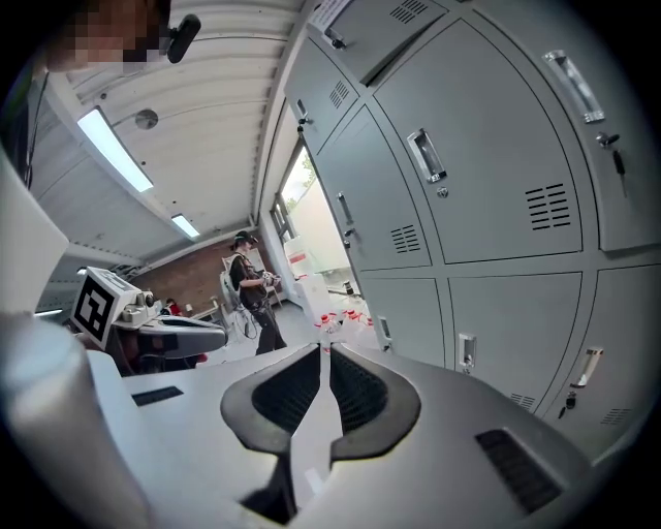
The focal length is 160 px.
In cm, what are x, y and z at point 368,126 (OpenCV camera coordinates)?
(9.3, -33.2, 29.9)

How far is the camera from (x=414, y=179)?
0.909 ft

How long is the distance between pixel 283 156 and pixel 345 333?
7.949ft

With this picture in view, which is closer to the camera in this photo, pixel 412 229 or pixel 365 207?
pixel 412 229

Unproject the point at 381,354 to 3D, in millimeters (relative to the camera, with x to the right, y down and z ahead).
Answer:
(32, 57, 87)

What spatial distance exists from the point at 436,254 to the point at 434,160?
0.625ft

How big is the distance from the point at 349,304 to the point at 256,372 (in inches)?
73.83

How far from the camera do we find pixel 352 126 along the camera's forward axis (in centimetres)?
33.2

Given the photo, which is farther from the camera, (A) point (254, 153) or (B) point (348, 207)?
(A) point (254, 153)

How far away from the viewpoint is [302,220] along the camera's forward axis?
2597 mm

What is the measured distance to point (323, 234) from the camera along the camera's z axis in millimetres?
2134

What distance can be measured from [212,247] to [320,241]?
330.3 cm

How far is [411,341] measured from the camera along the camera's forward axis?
44.4 centimetres

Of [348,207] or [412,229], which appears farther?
[348,207]

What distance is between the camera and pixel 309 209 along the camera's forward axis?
88.39 inches

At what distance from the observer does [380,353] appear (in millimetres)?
89

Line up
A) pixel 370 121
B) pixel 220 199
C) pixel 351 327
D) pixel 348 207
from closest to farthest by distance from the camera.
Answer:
pixel 370 121 < pixel 348 207 < pixel 351 327 < pixel 220 199

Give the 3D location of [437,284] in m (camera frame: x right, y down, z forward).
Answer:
(0.249, 0.047, 0.318)

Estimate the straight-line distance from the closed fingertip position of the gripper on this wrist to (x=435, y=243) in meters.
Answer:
0.314

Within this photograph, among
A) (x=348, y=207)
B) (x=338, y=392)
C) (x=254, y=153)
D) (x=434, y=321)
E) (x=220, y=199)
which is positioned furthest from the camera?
(x=220, y=199)

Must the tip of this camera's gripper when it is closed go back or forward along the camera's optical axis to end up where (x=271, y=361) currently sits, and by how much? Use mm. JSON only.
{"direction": "back", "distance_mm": 39}

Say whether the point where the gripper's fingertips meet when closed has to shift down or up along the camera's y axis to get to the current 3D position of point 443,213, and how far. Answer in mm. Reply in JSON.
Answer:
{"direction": "up", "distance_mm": 152}

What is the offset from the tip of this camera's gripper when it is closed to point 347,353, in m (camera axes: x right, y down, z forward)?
(0.018, 0.003, -0.017)

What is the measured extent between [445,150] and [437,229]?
154mm

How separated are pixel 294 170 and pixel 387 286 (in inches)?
95.24

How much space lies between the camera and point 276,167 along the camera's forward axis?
2.178 metres

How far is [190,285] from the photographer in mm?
3342
